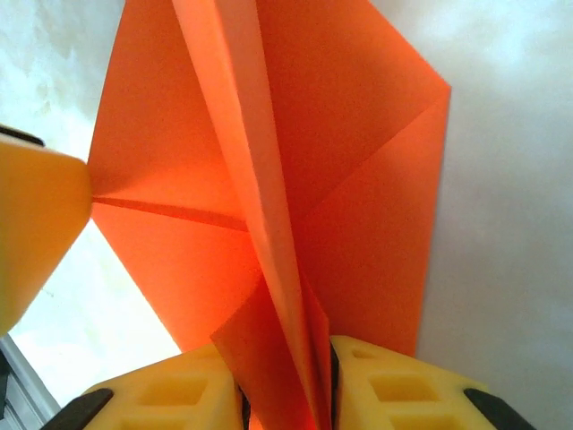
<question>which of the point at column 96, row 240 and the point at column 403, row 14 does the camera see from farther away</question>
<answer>point at column 96, row 240</answer>
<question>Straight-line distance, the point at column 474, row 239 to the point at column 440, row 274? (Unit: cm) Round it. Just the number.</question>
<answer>1</answer>
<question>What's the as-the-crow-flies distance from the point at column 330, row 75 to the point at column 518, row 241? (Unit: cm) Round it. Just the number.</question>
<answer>5</answer>
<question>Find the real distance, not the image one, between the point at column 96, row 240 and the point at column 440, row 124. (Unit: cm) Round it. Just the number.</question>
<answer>14</answer>
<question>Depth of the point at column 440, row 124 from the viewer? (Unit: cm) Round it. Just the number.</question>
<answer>7</answer>
